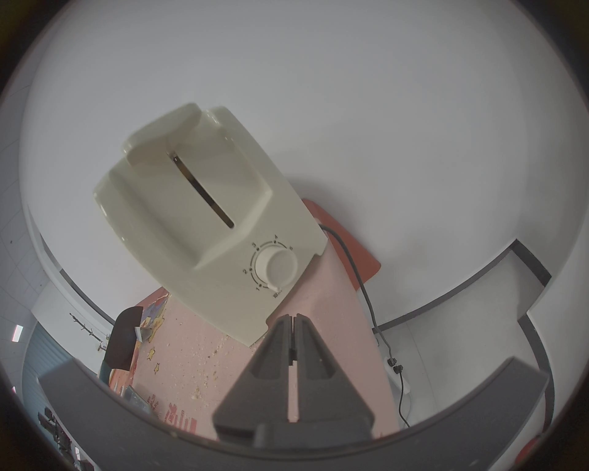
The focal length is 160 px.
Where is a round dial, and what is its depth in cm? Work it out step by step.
Position in the image: (277, 265)
Opposite edges: (261, 249), (292, 281)
Size in pixels = sqrt((292 - 261)^2 + (281 - 249)^2) = 45 px
Actual size ≈ 3.3 cm
Distance = focal length * actual size / size in pixels = 160 * 3.3 / 45 = 11.7 cm
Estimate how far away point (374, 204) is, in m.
0.308
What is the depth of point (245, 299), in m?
0.105
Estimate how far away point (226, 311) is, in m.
0.099
